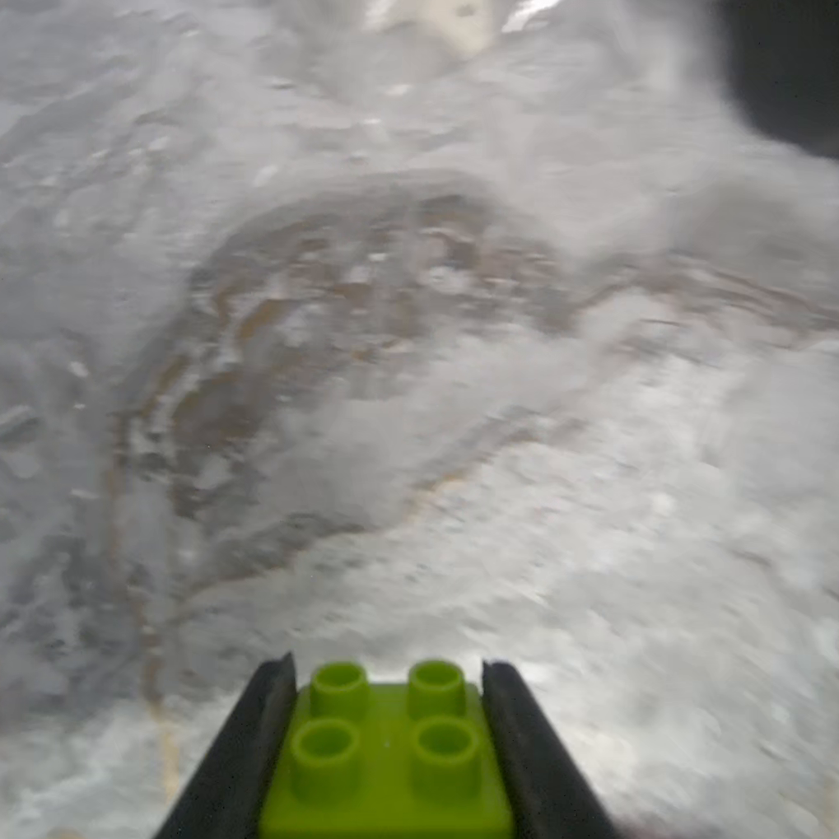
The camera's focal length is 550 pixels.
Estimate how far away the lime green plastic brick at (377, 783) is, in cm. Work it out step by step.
Physical span ~ 3.0 cm
Endpoints: (271, 783), (502, 783)
Span in the image = 502 - 271 = 231 px
Distance = focal length * physical span / span in the image = 550 * 3.0 / 231 = 7.1 cm
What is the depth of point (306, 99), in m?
0.139
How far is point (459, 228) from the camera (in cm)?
14.4
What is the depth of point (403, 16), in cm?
14.4
